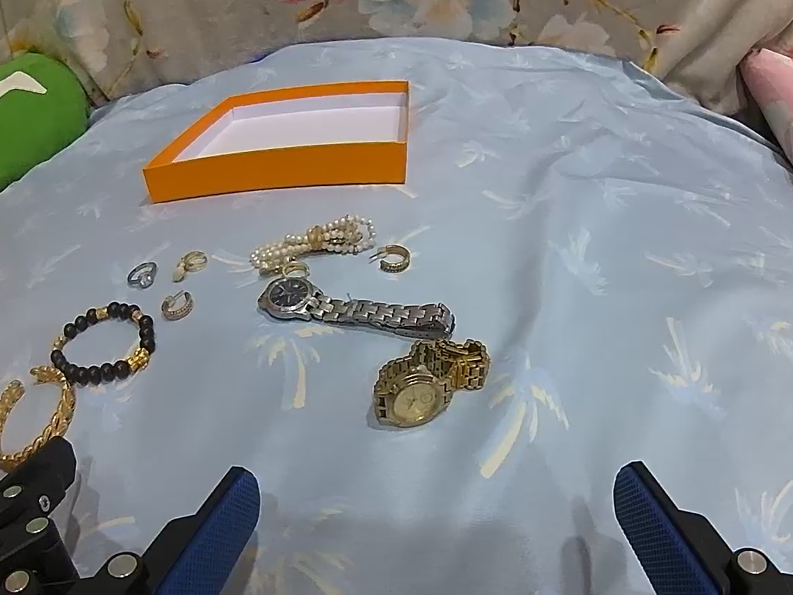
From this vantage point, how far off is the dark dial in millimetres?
195 mm.
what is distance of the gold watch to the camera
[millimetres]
151 mm.
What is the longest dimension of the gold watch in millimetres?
50 mm.
